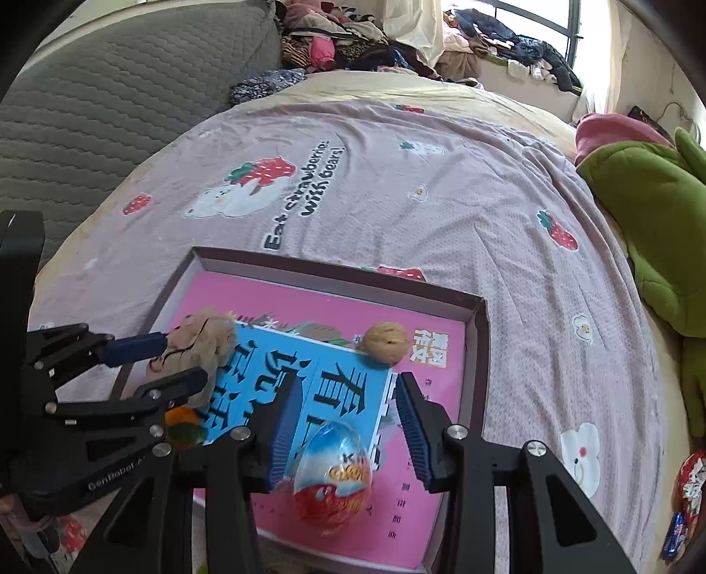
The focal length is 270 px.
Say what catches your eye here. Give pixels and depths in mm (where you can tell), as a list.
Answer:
- grey quilted cushion (108, 96)
- Kinder egg (333, 475): 121 mm
- walnut (384, 341): 195 mm

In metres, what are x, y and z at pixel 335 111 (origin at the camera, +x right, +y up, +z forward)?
(-0.040, 0.414, 0.547)

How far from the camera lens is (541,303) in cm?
23.8

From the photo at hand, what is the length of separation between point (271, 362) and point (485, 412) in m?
0.170

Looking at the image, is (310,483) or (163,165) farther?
(163,165)

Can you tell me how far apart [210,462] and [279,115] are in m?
0.711

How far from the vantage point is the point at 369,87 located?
81.2 centimetres

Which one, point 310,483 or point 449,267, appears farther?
point 449,267

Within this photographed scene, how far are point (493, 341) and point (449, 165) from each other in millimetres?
292

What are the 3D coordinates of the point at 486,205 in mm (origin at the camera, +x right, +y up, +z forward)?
(179, 113, 326)

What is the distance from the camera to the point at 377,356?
0.640ft

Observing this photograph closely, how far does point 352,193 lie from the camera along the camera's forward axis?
346mm

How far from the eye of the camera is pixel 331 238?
300 millimetres

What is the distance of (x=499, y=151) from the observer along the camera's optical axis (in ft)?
1.398

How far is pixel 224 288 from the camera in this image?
0.860 ft

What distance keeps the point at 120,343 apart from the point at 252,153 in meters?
0.419

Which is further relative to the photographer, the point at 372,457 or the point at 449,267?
the point at 449,267

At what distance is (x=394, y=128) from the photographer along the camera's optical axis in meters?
0.478
